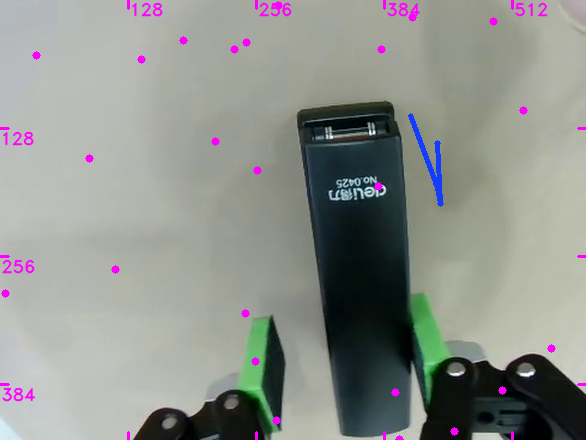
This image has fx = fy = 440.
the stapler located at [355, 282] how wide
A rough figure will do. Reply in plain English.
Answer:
The estimated width of the stapler located at [355, 282] is 27 millimetres.
